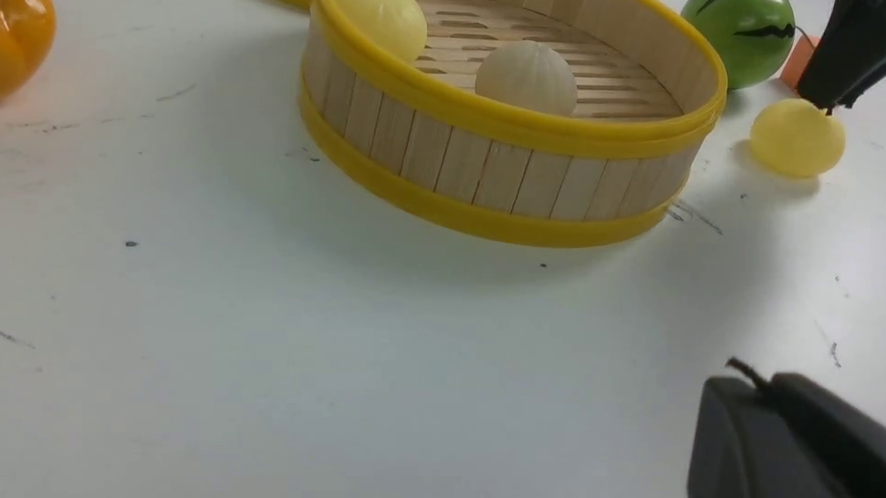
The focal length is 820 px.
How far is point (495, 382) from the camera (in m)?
0.318
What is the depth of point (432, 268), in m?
0.361
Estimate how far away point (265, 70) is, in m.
0.456
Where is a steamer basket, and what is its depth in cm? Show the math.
Location: (519, 176)
Endpoints: (310, 29), (695, 153)
Size in the image = √((695 - 310)² + (153 - 29)²) = 404 px
Real size ≈ 19.5 cm
Distance = focal length × real size / size in the image = 820 × 19.5 / 404 = 39.6 cm
